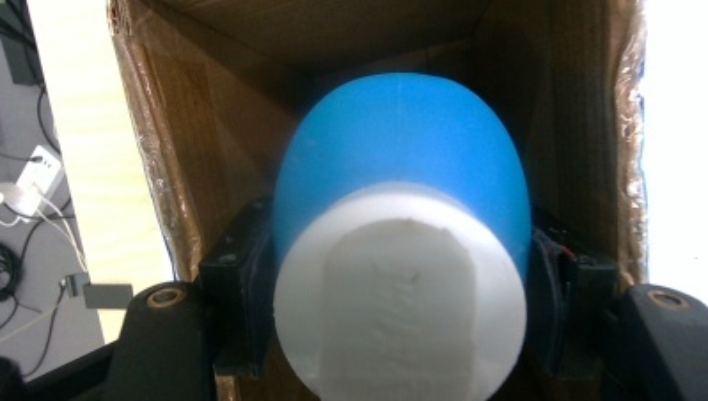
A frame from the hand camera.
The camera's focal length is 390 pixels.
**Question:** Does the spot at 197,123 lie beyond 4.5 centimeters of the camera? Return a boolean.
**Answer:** true

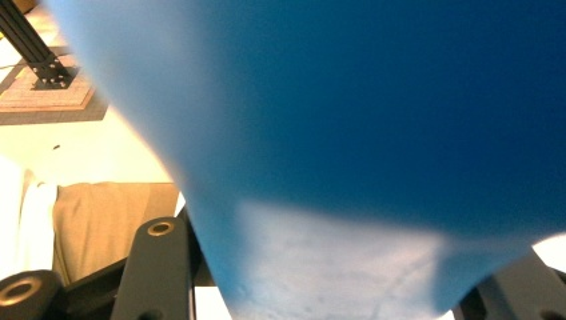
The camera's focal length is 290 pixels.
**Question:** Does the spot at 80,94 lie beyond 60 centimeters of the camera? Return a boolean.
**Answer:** true

